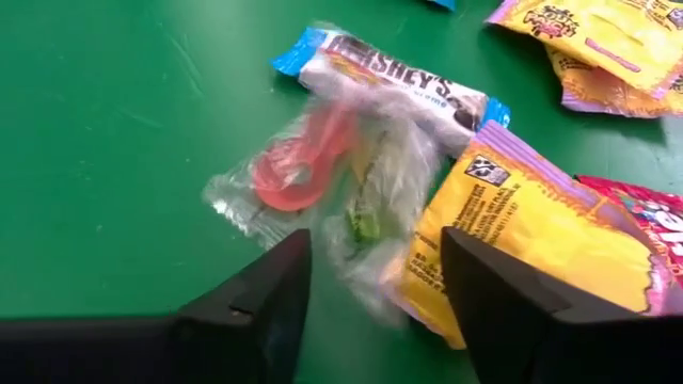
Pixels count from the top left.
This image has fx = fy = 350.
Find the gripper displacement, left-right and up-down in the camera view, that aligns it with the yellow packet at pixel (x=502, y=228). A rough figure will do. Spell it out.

Right by thirty-seven millimetres, up by ten millimetres.

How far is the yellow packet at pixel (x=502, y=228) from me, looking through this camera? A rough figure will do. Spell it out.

One hundred millimetres.

